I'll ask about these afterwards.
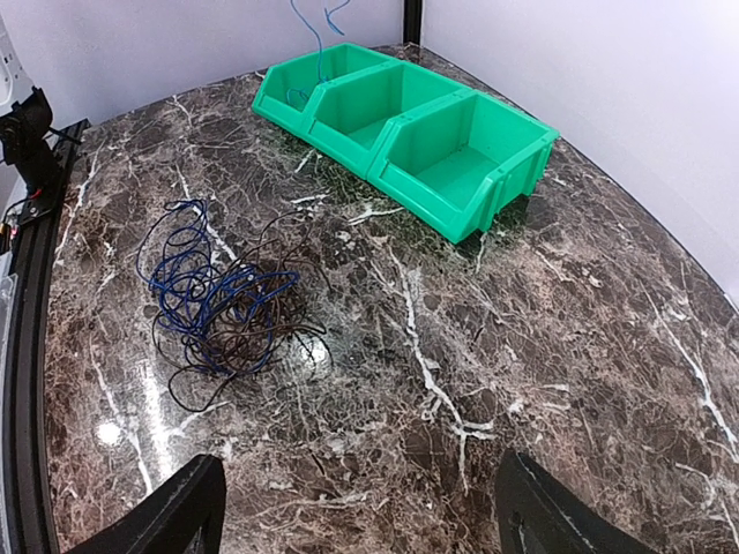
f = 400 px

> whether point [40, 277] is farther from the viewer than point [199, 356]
yep
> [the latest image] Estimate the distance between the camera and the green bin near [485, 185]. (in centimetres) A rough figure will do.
32 cm
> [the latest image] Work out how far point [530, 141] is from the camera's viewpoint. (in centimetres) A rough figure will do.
40 cm
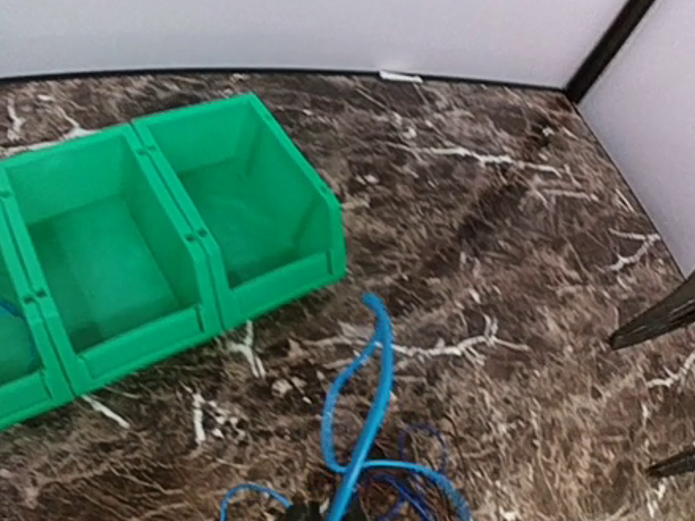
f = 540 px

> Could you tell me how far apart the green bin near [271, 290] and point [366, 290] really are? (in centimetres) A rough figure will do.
11 cm
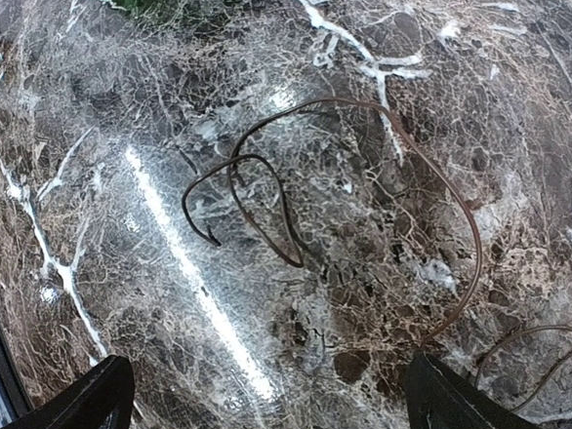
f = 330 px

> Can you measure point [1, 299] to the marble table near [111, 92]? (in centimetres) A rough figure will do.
20 cm
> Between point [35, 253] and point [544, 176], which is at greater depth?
point [35, 253]
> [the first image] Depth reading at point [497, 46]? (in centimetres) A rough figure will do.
59 cm
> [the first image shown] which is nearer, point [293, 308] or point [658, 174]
point [293, 308]
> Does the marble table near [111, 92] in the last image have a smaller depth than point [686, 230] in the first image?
yep
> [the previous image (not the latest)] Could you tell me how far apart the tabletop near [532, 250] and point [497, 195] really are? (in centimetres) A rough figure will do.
8 cm
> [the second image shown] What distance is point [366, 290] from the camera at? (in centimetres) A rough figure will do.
50 cm
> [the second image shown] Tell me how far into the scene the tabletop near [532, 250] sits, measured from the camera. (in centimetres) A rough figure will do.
60 cm
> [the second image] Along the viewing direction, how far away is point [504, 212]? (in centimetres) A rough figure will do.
62 cm
